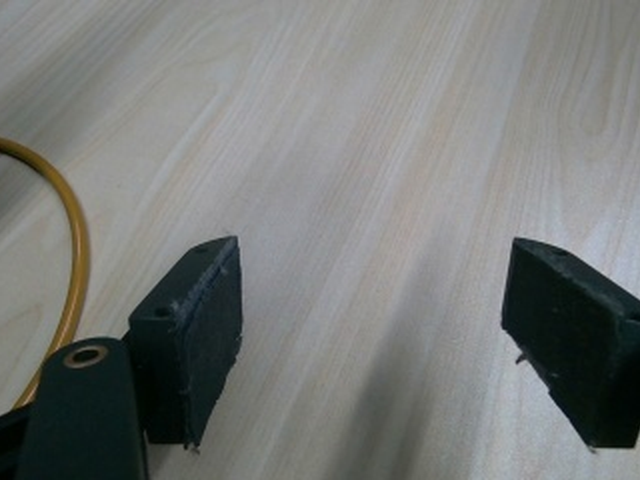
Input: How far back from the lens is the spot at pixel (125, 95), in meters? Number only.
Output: 0.199
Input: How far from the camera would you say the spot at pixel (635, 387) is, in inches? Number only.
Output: 2.7
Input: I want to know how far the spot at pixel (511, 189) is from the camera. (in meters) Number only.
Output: 0.166
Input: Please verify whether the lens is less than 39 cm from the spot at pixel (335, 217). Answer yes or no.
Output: yes
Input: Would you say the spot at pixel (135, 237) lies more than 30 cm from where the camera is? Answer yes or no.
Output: no
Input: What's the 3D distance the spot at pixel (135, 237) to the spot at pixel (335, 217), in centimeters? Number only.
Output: 7.6
